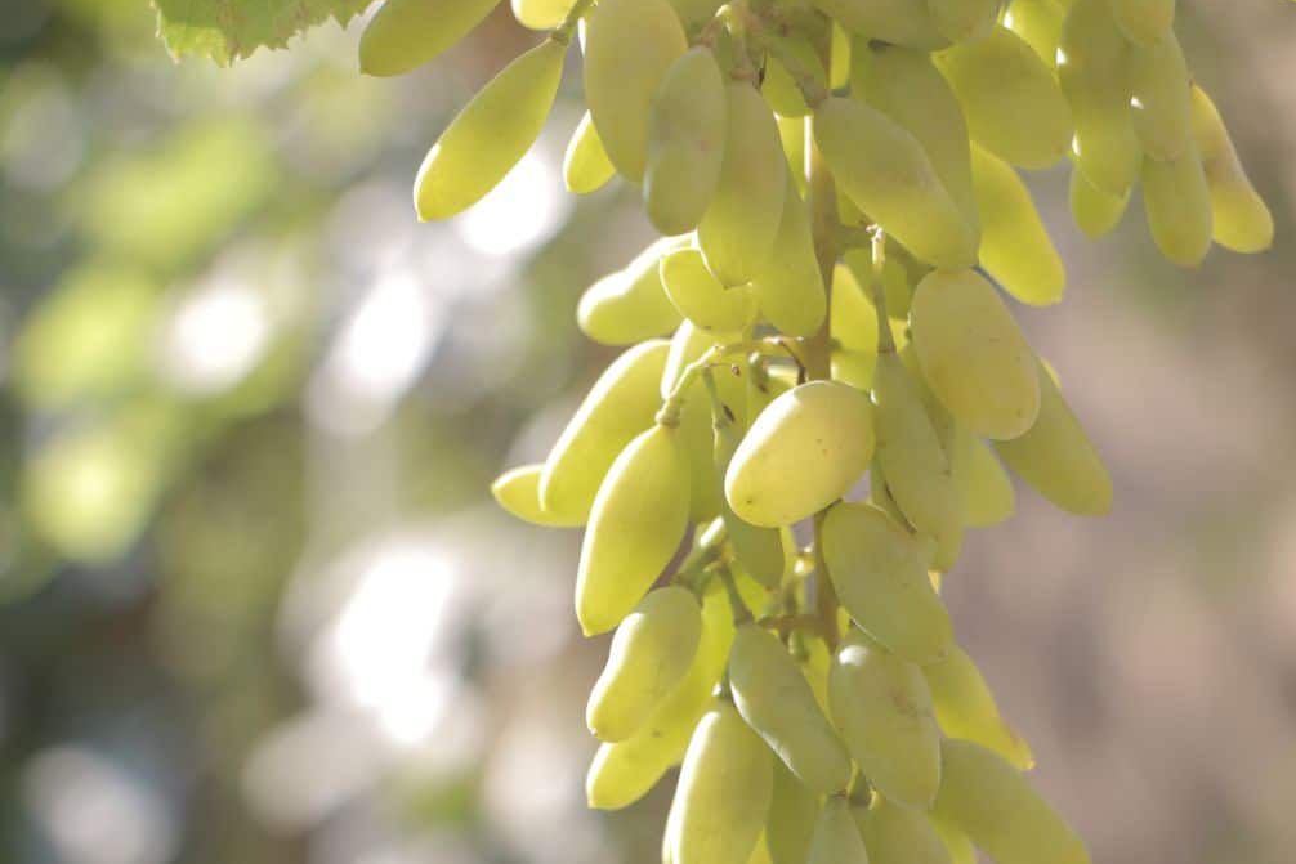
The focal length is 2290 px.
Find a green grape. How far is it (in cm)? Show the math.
Location: (666, 719)
Edges: (604, 809), (728, 599)
Span in the image = √((728 - 604)² + (809 - 599)²) = 244 px
Real span ≈ 3.5 cm
Distance = focal length × real span / span in the image = 2290 × 3.5 / 244 = 32.8 cm
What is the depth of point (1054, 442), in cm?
31.9
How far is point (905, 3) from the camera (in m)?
0.295
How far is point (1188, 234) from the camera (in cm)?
31.1
